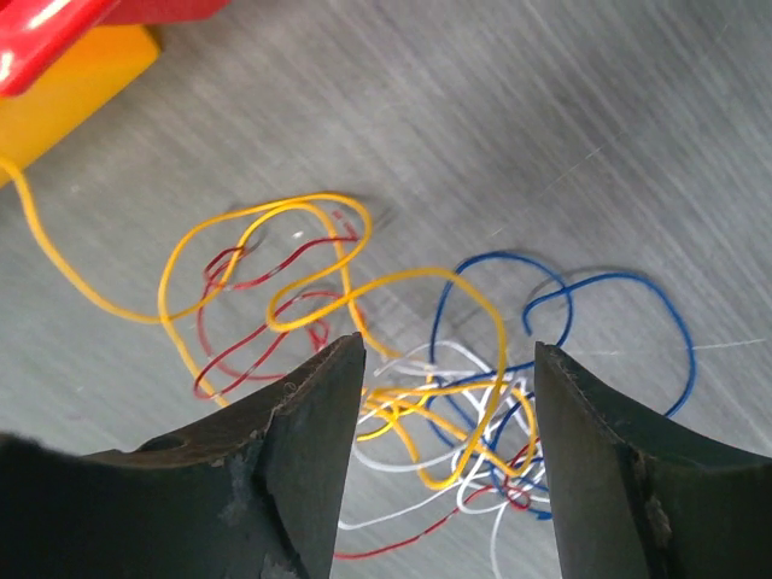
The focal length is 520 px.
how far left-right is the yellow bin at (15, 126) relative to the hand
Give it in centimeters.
Roughly 12.0 centimeters left.
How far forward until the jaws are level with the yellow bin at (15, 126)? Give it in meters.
Still 0.045 meters.
